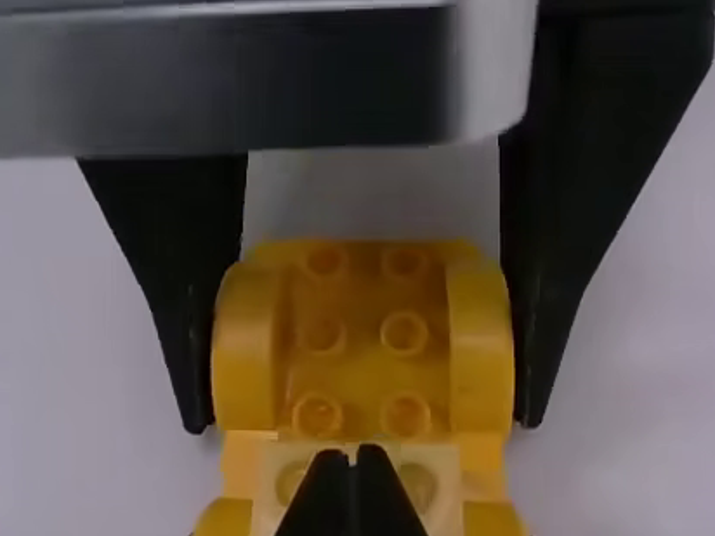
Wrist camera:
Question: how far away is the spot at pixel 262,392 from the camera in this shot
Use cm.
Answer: 12.4 cm.

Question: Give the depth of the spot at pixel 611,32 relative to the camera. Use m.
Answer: Close to 0.089 m.

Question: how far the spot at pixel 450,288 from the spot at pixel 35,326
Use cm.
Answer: Around 10.1 cm.

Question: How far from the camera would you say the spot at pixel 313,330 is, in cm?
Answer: The depth is 13.0 cm.

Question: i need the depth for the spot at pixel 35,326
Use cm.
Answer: I'd say 16.1 cm.

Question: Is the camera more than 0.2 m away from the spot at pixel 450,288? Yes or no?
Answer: no

